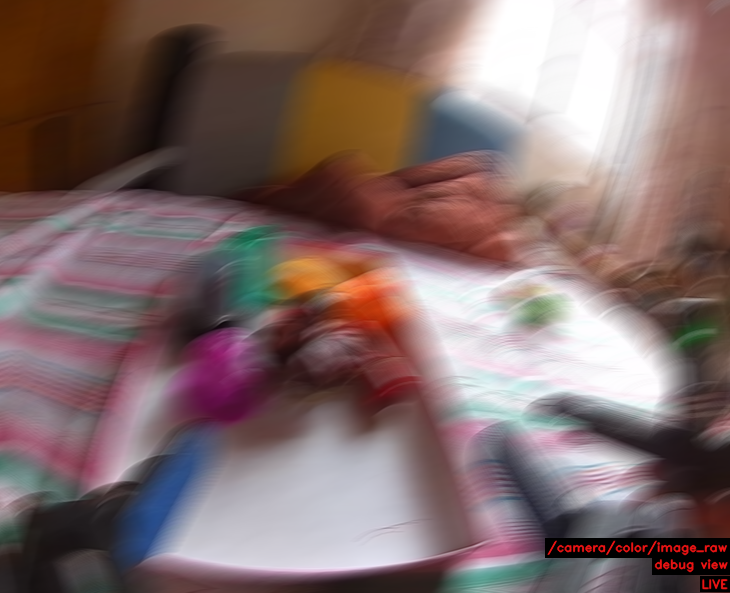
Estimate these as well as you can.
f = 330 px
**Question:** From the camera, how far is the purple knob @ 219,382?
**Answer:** 16.8 cm

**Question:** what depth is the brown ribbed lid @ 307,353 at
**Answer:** 19.3 cm

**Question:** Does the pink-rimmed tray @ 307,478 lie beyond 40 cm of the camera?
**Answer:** nope

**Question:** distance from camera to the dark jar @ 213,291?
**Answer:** 20.0 cm

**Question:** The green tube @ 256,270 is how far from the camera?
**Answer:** 27.1 cm

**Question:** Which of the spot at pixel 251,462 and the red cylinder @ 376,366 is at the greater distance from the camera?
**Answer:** the red cylinder @ 376,366

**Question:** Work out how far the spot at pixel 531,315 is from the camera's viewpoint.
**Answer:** 41.1 cm

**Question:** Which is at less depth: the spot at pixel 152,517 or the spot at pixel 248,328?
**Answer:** the spot at pixel 152,517

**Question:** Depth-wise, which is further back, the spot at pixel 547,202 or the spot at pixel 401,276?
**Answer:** the spot at pixel 547,202

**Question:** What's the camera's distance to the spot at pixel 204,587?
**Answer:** 9.0 cm

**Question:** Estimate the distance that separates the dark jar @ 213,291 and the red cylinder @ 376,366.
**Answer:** 12.0 cm

